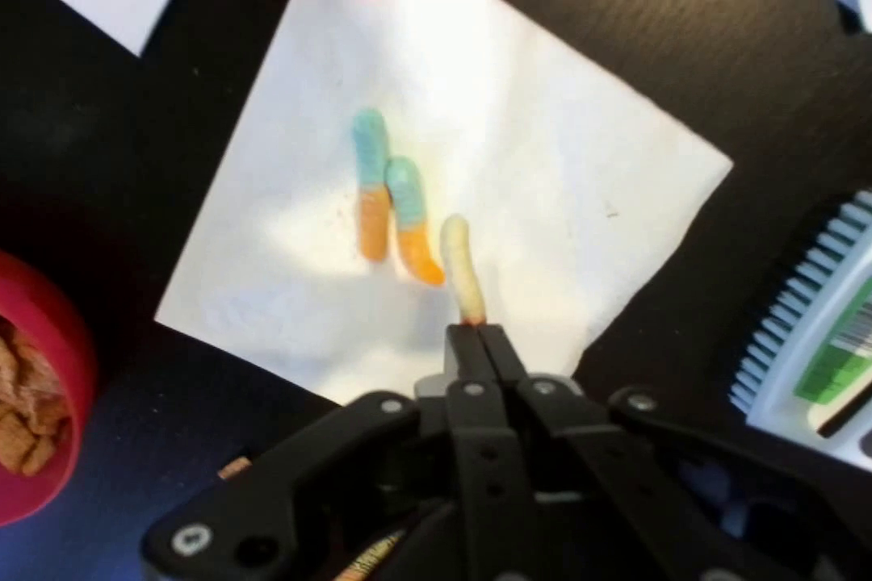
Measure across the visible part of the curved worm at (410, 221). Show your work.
Real span ≈ 5.0 cm
Edges: (395, 158), (426, 282)
Apparent span = √((426 − 395)² + (282 − 158)²) = 128 px
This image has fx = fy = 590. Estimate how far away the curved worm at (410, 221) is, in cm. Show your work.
Distance = focal length × real span ÷ apparent span = 590 × 5.0 ÷ 128 = 23.0 cm
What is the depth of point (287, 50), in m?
0.201
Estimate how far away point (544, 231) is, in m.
0.229
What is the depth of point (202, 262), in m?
0.237
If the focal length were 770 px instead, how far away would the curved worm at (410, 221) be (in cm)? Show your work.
Distance = focal length × real span ÷ apparent span = 770 × 5.0 ÷ 128 = 30.1 cm
